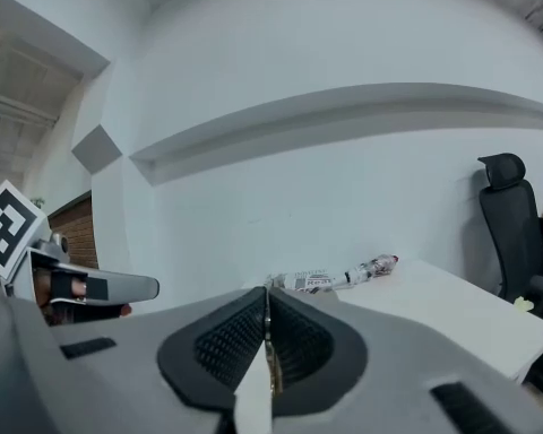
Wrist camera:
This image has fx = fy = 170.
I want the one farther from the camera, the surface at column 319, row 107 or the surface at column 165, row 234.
The surface at column 165, row 234 is further.

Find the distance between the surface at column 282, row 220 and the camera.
It's roughly 29.0 in from the lens.

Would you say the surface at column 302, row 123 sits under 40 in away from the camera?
yes

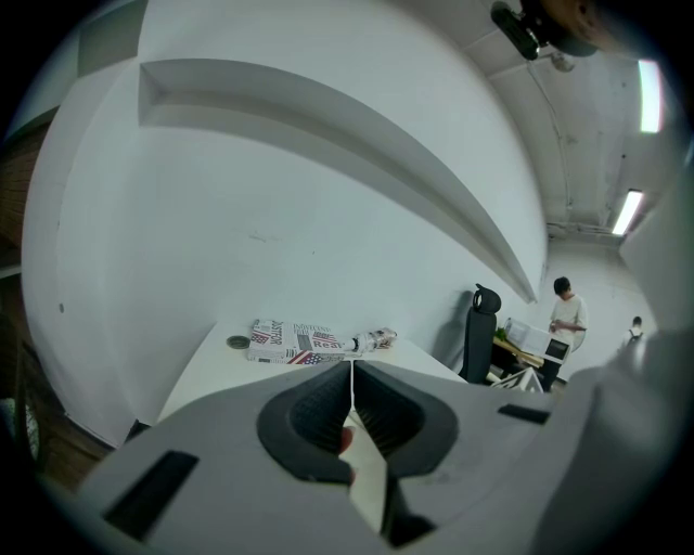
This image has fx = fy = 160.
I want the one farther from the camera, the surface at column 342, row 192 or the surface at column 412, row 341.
The surface at column 412, row 341 is further.

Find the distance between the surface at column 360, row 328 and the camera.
It's roughly 25.3 in from the lens.

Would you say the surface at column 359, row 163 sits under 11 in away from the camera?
no

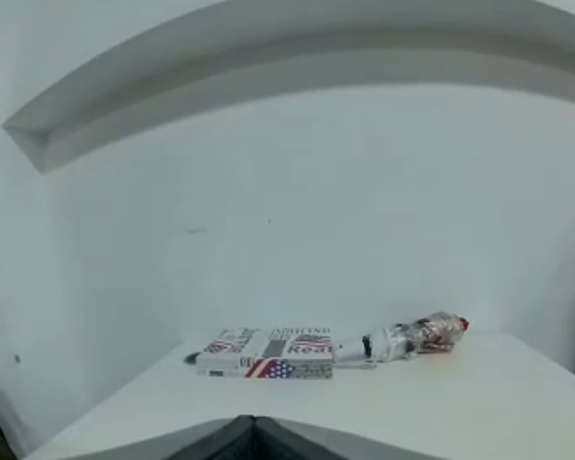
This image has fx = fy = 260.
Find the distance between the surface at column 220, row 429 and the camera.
It's roughly 3.0 in from the lens.

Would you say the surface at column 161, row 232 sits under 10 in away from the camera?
no

